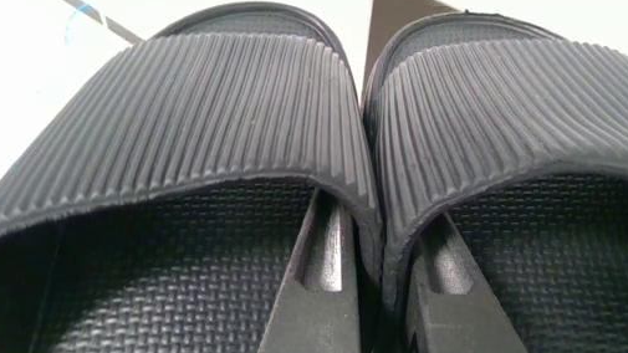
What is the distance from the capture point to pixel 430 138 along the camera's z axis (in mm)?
78

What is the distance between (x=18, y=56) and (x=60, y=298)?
1.77m

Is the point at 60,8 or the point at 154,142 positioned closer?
the point at 154,142

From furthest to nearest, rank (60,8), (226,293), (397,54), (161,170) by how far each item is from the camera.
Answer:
(60,8) > (397,54) > (226,293) > (161,170)

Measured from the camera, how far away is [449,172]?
0.226 feet

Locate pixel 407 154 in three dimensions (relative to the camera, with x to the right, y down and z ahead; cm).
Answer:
(1.8, -0.4, 7.9)

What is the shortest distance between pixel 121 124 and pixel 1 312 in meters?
0.05

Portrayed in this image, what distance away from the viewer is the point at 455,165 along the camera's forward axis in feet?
0.23

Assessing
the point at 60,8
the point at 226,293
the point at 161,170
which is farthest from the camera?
the point at 60,8

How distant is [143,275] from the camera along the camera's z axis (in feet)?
0.32

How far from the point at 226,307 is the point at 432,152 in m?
0.06

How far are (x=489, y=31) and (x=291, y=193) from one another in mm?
88

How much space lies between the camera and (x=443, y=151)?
74 mm

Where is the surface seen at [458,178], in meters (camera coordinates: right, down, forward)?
(0.024, 0.000, 0.067)

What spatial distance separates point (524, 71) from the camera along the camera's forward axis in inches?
3.27

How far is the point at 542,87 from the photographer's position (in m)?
0.08

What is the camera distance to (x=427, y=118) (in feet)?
0.27

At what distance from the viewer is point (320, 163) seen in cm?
7.0

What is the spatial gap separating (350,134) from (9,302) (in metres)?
0.08

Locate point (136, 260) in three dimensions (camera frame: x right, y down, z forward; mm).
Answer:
(-42, 20, 100)

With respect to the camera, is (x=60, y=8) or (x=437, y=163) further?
(x=60, y=8)

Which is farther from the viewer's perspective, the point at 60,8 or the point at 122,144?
the point at 60,8

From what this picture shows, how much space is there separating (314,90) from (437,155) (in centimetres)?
3.0
